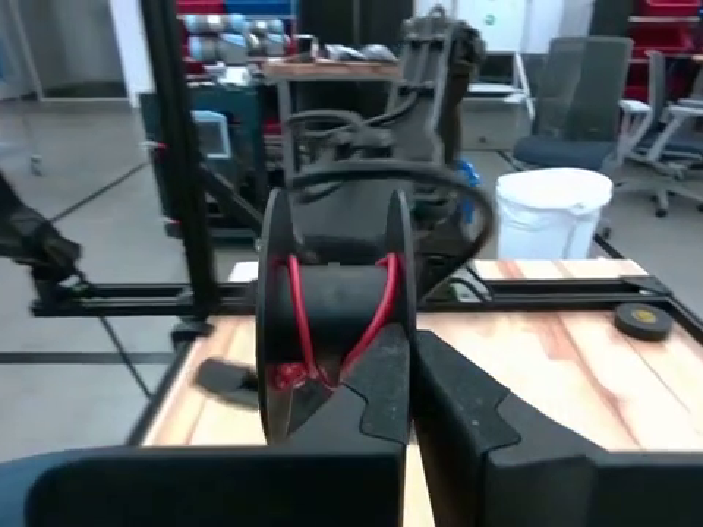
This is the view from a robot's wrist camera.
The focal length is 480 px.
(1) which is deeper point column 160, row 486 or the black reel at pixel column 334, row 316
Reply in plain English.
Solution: Of point column 160, row 486 and the black reel at pixel column 334, row 316, the one sitting further away is the black reel at pixel column 334, row 316.
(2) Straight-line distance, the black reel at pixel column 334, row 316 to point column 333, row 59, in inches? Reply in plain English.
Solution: The black reel at pixel column 334, row 316 and point column 333, row 59 are 97 in apart.
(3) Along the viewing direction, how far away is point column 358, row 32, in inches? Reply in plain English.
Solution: The camera sees point column 358, row 32 at a depth of 151 in.
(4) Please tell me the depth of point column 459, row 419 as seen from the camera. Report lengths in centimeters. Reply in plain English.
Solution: The z-distance from the camera to point column 459, row 419 is 7 cm.
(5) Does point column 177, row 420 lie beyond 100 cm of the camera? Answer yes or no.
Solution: no
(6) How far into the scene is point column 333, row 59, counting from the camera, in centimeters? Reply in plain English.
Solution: The camera is separated from point column 333, row 59 by 237 cm.
